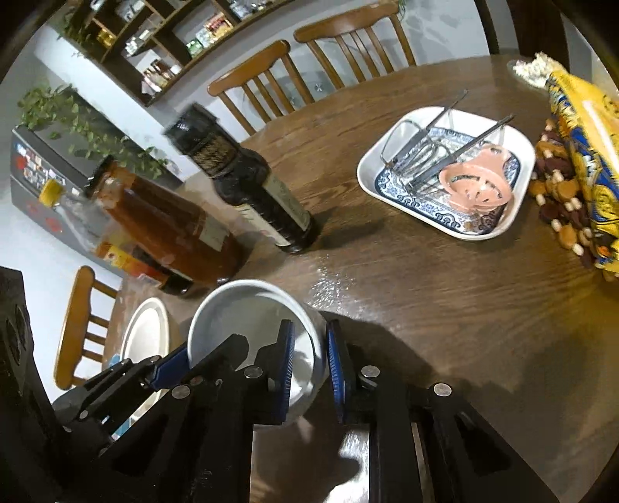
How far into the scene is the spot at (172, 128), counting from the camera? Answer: 0.111 metres
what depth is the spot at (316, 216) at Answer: 0.238 metres
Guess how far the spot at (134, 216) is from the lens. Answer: 0.168 metres
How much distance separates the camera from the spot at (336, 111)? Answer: 0.328 metres
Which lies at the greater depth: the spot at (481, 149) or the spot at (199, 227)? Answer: the spot at (199, 227)
